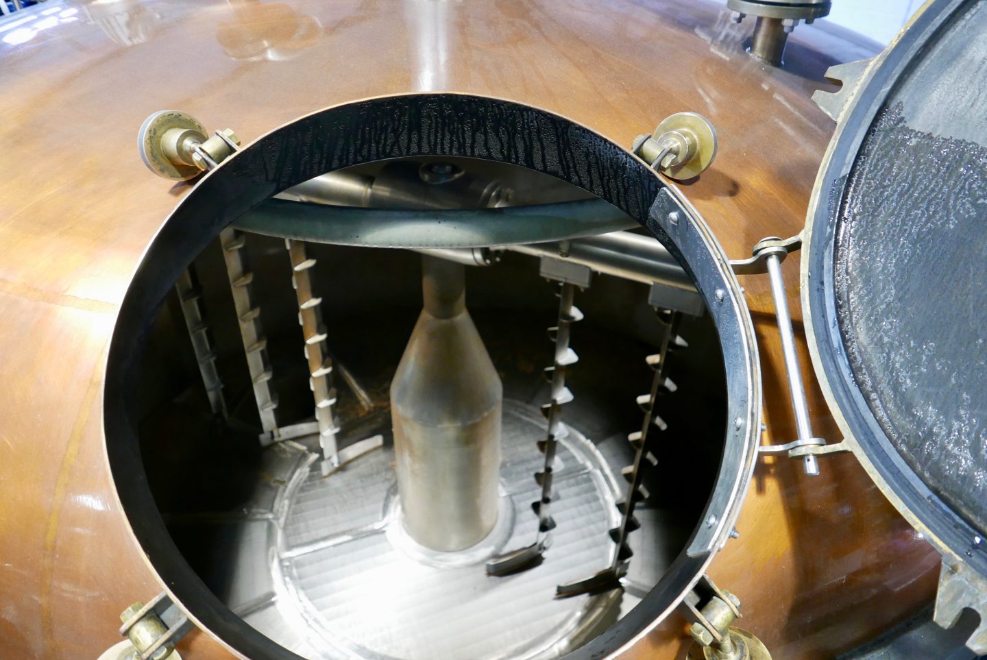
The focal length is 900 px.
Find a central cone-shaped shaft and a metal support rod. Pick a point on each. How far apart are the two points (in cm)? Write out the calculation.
Central cone-shaped shaft: at (446, 419), depth ≈ 217.1 cm
Metal support rod: at (550, 438), depth ≈ 237.4 cm
Offset in the image plane ≈ 27.1 cm
Depth offset = 237.4 − 217.1 = 20.3 cm
Straight-line distance = √(offset in the image plane² + depth offset²) = √(27.1² + 20.3²) = 33.9 cm
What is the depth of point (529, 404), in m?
3.085
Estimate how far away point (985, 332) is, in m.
1.130
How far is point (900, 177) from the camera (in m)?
1.188
